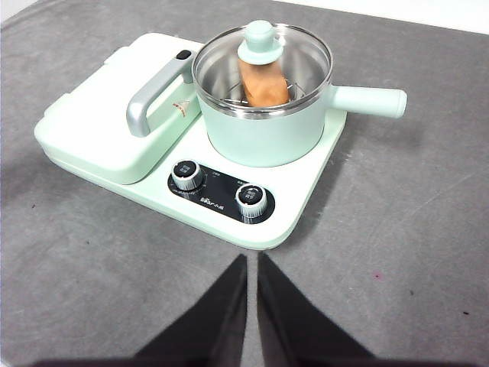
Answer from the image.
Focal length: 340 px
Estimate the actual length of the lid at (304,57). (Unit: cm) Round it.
15
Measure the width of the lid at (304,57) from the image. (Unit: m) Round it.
0.10
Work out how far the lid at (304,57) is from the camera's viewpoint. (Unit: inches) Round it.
17
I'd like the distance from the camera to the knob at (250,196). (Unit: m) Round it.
0.37
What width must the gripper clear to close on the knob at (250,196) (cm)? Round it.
3
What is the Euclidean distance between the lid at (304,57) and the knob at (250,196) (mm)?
187
